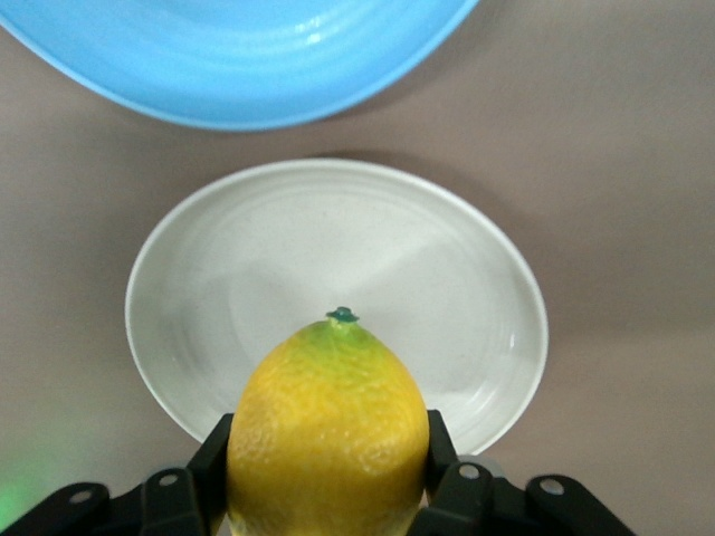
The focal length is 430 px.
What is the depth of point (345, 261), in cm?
20.0
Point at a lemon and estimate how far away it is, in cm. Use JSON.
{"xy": [329, 438], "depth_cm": 11.4}
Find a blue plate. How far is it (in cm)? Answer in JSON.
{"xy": [207, 64], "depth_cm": 15.5}
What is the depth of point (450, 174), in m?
0.184
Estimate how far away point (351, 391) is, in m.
0.123
